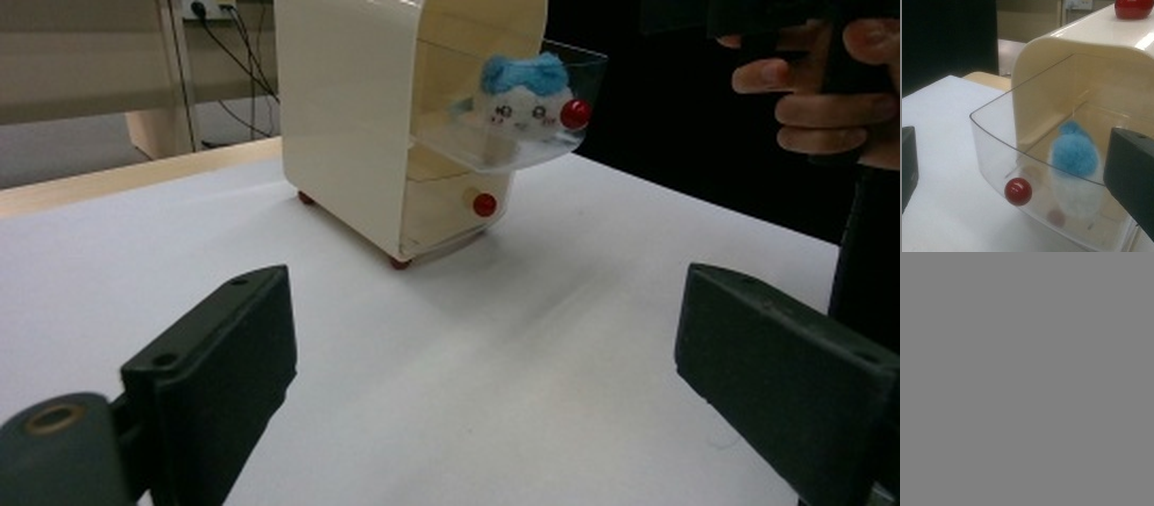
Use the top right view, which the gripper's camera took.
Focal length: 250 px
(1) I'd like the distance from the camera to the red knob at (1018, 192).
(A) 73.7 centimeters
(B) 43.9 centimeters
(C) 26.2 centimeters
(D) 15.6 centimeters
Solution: (D) 15.6 centimeters
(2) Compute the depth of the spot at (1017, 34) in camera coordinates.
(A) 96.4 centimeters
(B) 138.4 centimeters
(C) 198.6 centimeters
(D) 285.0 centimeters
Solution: (C) 198.6 centimeters
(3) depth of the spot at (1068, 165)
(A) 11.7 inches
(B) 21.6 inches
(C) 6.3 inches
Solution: (C) 6.3 inches
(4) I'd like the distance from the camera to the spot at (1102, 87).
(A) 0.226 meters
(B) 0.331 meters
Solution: (B) 0.331 meters
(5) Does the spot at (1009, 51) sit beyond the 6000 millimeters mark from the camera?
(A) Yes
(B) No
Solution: (B) No
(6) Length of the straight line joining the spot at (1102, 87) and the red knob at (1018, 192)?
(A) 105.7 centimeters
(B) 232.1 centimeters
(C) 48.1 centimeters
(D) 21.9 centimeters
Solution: (D) 21.9 centimeters
